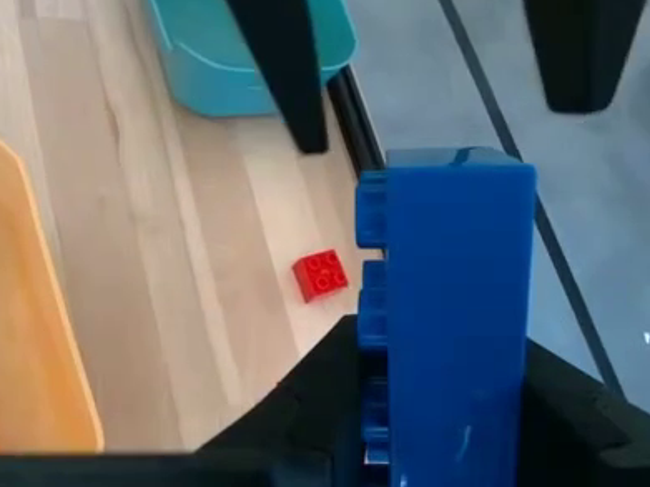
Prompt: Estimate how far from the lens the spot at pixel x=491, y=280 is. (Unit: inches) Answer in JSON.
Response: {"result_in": 2.9}

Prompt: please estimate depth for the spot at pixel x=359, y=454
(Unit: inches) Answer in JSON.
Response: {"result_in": 3.3}

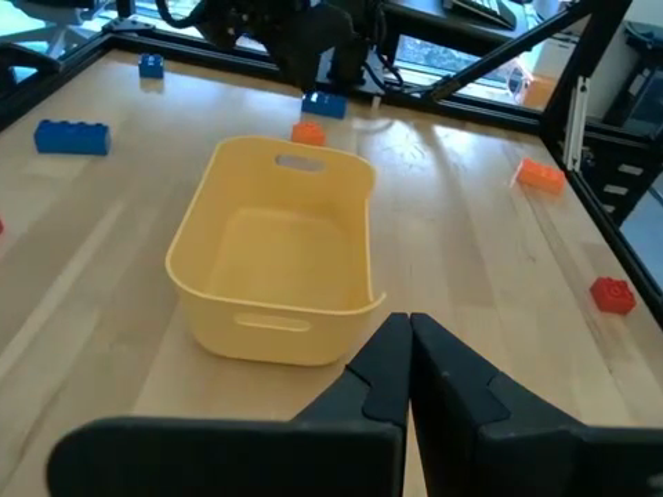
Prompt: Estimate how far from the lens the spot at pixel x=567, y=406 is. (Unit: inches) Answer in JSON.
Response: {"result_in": 14.0}

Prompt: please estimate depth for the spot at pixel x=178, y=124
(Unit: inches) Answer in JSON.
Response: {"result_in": 23.0}

